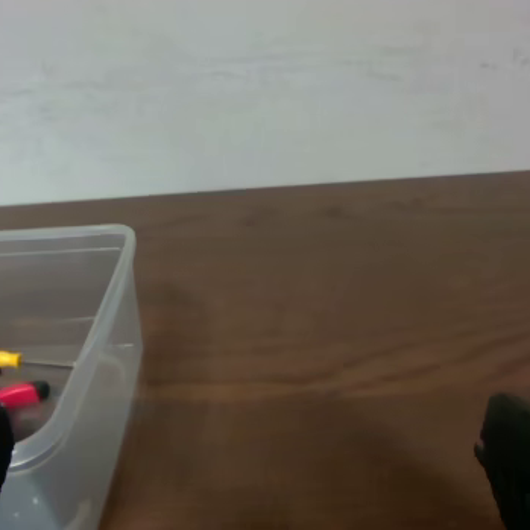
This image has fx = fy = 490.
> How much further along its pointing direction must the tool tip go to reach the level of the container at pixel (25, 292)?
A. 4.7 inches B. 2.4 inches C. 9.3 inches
C
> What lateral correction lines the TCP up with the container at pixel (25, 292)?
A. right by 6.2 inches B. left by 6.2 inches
B
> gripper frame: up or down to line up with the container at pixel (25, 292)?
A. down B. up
A
